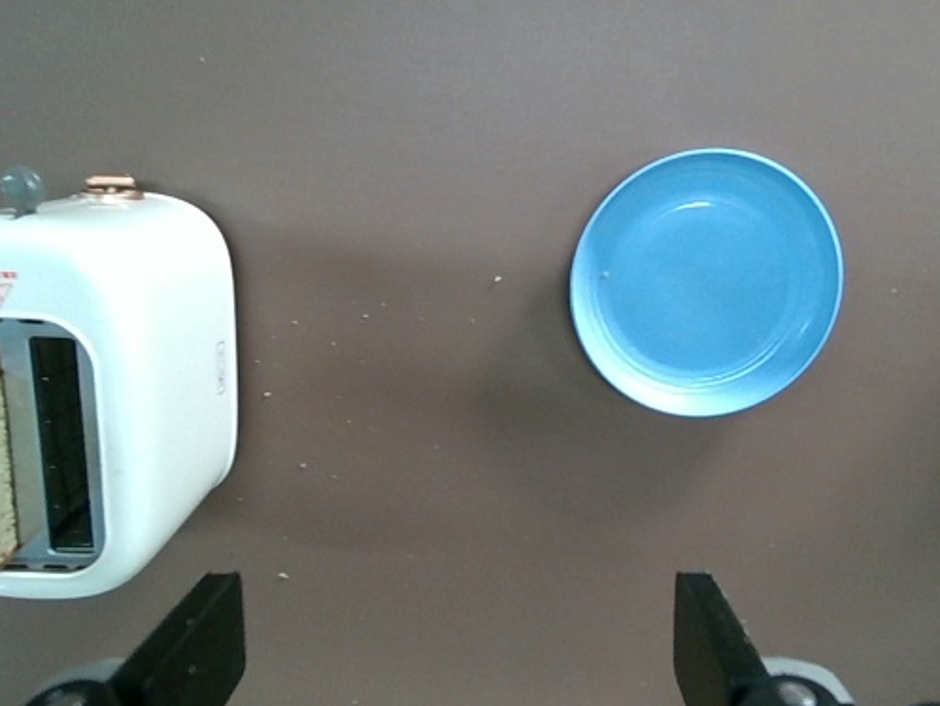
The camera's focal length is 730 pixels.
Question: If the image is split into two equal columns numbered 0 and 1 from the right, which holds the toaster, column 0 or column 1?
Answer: column 1

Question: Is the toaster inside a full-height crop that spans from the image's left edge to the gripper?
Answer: yes

